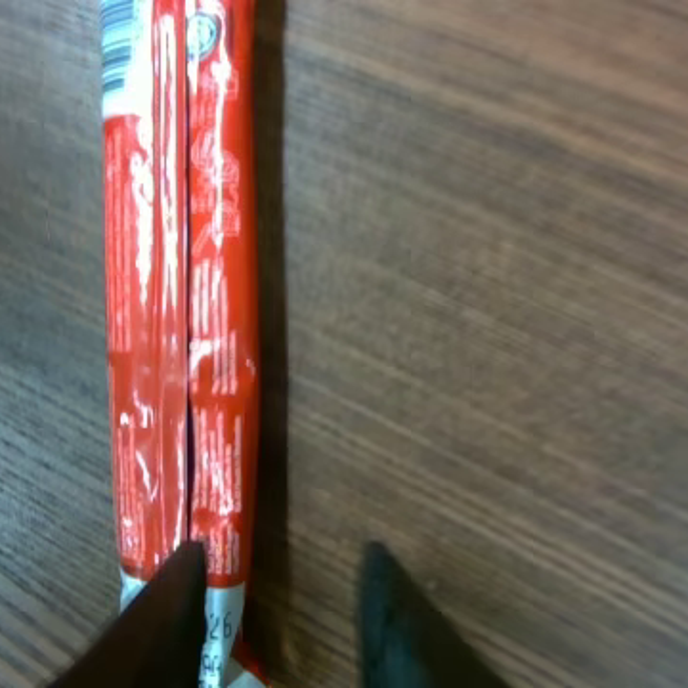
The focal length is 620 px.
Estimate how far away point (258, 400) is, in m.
0.108
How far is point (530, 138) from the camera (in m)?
0.104
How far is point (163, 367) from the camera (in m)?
0.106
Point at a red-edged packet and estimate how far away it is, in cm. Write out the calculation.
Position in the image: (176, 41)
Opposite edges: (107, 345), (256, 342)
Apparent size = √((256 - 107)² + (345 - 342)²) = 149 px
Actual size ≈ 2.7 cm
Depth = focal length × actual size / apparent size = 620 × 2.7 / 149 = 11.2 cm
